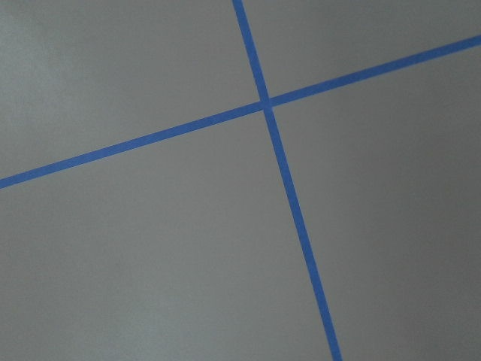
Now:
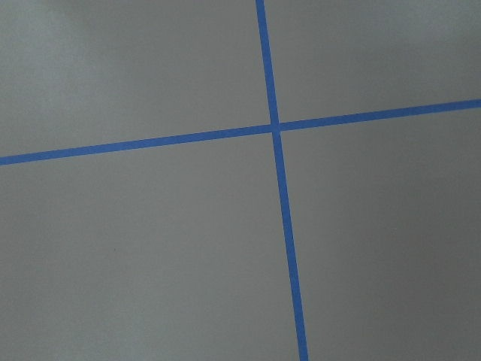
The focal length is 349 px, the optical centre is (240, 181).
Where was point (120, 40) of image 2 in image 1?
[81, 36]
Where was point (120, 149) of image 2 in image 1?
[103, 155]
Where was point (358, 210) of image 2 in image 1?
[370, 180]
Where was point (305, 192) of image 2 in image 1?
[309, 170]
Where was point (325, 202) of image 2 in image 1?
[332, 177]
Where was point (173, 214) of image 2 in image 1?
[171, 216]
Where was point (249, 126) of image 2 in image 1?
[237, 108]
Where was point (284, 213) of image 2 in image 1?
[290, 196]
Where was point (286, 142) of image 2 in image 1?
[280, 118]
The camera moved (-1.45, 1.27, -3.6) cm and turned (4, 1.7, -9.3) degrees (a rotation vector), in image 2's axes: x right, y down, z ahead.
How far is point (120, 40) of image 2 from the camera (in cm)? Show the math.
In image 1: (81, 36)
Lens distortion: small
Corrected for the turn = (81, 36) rotated by (-4, -1.7, 9.3) degrees = (96, 38)
Disparity in x = 96 - 120 = -24 px
Pixels from centre = 96 - 240 = -144 px
Depth = (focal length * move right - pixels from centre * move ahead) / disparity = (349 * (-1.45) - (-144) * (-3.6)) / (-24) = (-506.05 - 518.4) / (-24) = -1024.45 / (-24) = 42.7 cm
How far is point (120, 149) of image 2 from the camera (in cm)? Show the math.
In image 1: (103, 155)
Lens distortion: small
Corrected for the turn = (103, 155) rotated by (-4, -1.7, 9.3) degrees = (96, 156)
Disparity in x = 96 - 120 = -24 px
Pixels from centre = 96 - 240 = -144 px
Depth = (focal length * move right - pixels from centre * move ahead) / disparity = (349 * (-1.45) - (-144) * (-3.6)) / (-24) = (-506.05 - 518.4) / (-24) = -1024.45 / (-24) = 42.7 cm
